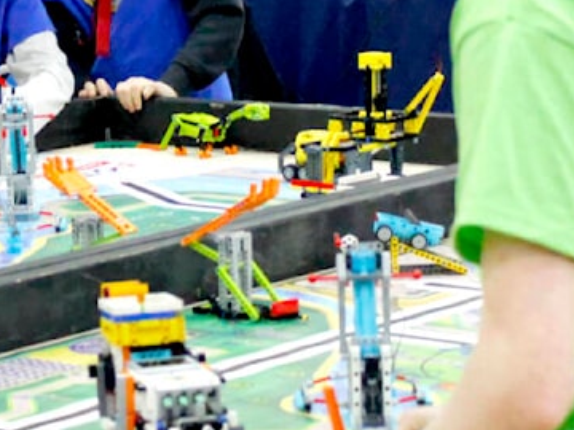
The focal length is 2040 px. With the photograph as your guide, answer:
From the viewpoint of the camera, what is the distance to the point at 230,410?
187 cm

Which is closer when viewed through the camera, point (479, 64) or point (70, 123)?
point (479, 64)

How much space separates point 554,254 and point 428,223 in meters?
1.49

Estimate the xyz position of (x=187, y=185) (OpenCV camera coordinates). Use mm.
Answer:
(-152, -45, 3110)

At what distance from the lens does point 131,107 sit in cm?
360

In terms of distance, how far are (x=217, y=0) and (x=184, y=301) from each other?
5.18ft

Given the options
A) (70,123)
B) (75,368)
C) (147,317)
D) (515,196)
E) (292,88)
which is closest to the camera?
(515,196)

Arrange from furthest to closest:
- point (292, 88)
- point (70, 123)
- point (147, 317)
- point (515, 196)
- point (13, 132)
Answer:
point (292, 88), point (70, 123), point (13, 132), point (147, 317), point (515, 196)

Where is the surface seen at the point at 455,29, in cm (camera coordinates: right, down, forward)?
(10, -11, 121)

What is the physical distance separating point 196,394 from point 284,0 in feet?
14.7

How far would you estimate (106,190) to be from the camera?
308 cm

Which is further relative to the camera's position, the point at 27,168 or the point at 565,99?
the point at 27,168

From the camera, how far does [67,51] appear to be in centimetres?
392

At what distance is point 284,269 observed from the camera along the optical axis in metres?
2.49

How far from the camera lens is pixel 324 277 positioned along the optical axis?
2510 mm

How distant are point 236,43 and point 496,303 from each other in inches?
107

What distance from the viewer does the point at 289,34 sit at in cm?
607

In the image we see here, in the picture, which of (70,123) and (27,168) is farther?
(70,123)

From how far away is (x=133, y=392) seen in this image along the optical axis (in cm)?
164

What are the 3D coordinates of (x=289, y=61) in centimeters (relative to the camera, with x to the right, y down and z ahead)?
(1, -46, 608)

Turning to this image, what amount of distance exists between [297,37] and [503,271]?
493 cm

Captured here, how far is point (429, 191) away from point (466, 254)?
61.6 inches

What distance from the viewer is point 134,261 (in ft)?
7.59
